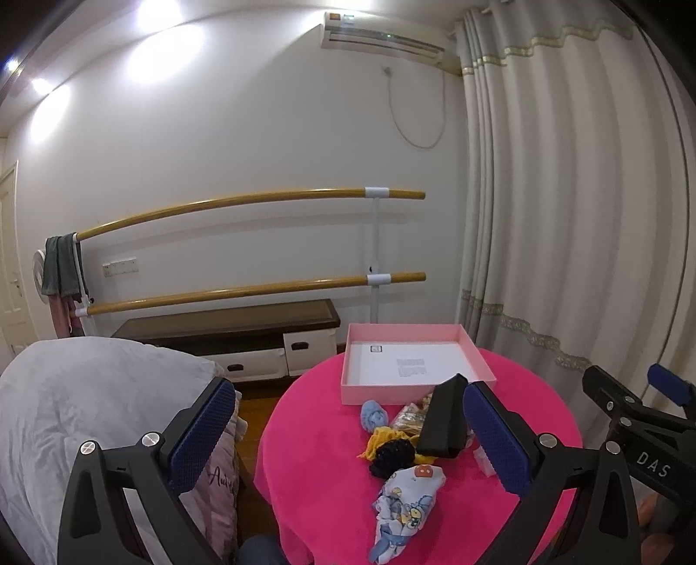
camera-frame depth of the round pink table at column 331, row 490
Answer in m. Roughly 0.34 m
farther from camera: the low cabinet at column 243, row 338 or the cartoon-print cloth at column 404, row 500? The low cabinet
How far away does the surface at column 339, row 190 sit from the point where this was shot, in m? Roughly 1.40 m
